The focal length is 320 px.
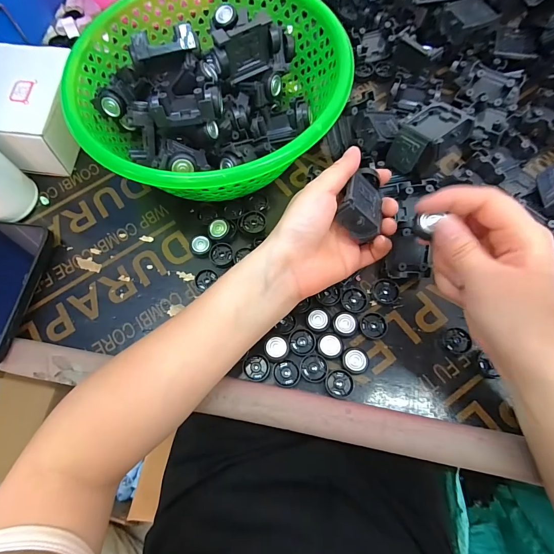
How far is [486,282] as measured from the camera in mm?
207

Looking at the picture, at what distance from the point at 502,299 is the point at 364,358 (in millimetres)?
118

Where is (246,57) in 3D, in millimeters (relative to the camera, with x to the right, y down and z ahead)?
(-30, -202, 304)

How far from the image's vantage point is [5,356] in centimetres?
27.0

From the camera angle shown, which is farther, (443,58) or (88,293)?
(443,58)

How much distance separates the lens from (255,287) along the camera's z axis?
234mm

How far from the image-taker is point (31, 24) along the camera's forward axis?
39.5 cm

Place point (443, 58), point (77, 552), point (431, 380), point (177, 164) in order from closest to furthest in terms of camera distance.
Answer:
point (77, 552), point (177, 164), point (431, 380), point (443, 58)

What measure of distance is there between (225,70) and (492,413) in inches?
15.01

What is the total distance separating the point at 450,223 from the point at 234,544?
34.8 centimetres

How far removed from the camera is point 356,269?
28.1 cm

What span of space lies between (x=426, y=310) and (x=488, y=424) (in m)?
0.105

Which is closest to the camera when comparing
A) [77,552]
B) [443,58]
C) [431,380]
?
[77,552]

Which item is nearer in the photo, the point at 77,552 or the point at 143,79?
the point at 77,552

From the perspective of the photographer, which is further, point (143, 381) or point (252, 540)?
point (252, 540)

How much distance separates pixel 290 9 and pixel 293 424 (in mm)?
402

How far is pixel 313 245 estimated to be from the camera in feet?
0.788

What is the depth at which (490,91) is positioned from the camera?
388mm

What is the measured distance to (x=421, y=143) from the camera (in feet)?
1.024

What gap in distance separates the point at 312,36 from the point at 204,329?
0.312 metres

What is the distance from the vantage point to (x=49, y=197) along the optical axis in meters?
0.347

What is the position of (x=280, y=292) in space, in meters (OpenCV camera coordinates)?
(0.001, 0.012, 0.239)

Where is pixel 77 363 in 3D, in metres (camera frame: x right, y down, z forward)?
(-0.186, 0.080, 0.275)
